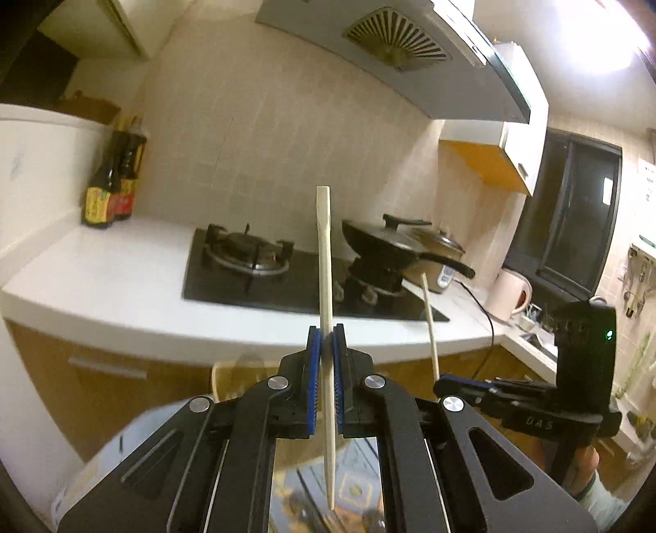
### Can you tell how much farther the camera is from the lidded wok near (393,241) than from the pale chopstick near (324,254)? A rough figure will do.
55 cm

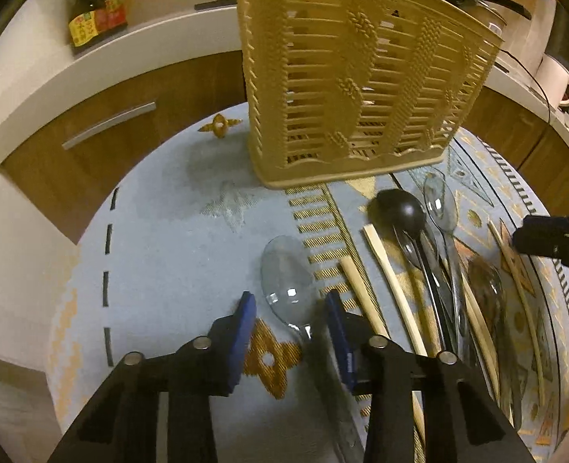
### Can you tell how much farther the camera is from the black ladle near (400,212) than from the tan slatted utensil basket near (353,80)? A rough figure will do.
4 cm

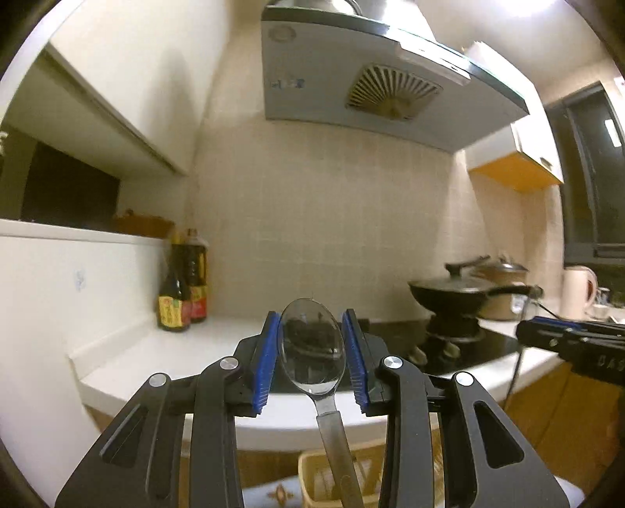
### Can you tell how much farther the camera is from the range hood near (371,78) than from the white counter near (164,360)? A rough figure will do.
18 cm

